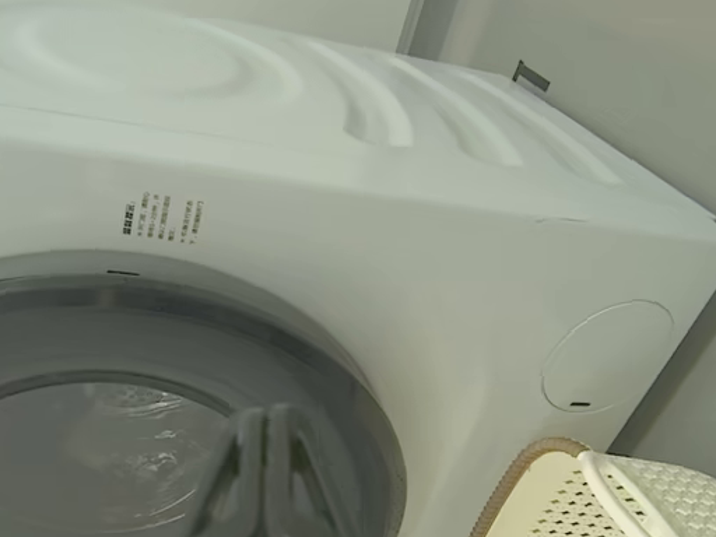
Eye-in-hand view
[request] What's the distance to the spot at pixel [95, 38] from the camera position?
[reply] approx. 0.505 m
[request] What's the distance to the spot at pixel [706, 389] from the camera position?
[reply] approx. 0.576 m
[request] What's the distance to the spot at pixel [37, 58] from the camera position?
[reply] approx. 0.435 m
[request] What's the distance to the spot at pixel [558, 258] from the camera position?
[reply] approx. 0.489 m
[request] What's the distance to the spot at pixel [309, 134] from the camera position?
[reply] approx. 0.451 m
